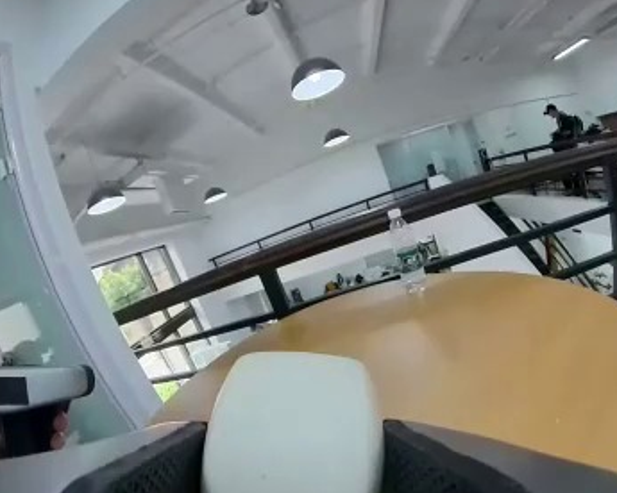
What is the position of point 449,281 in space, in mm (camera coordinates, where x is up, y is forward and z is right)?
(-85, 673, 376)

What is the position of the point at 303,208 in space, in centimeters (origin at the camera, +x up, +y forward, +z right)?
(76.8, 540.5, -10.5)

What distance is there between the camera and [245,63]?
128.82 inches

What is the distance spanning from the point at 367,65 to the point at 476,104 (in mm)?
2225

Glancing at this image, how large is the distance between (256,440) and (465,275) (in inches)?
29.14

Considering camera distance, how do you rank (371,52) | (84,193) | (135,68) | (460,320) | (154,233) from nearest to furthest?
(460,320) → (135,68) → (84,193) → (371,52) → (154,233)

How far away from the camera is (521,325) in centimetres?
38.7

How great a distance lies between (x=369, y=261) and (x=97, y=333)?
4.952m

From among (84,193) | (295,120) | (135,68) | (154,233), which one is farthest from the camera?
(295,120)

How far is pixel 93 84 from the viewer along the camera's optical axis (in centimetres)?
208.1

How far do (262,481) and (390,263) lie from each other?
557.5 cm

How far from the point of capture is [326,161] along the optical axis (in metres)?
5.235

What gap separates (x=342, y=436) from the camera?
0.066m

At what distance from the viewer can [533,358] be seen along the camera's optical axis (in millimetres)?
310

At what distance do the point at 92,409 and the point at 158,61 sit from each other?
3.311 m

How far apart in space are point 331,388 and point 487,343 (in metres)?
0.439

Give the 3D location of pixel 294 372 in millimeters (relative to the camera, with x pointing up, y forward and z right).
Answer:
(-41, 83, -5)

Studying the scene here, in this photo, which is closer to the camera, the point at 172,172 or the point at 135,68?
the point at 135,68

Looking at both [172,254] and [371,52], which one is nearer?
[371,52]

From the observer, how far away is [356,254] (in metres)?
5.215

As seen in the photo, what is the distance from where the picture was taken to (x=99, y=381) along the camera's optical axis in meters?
0.827

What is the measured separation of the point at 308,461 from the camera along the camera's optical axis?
61 millimetres

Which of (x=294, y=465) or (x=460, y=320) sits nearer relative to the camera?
(x=294, y=465)
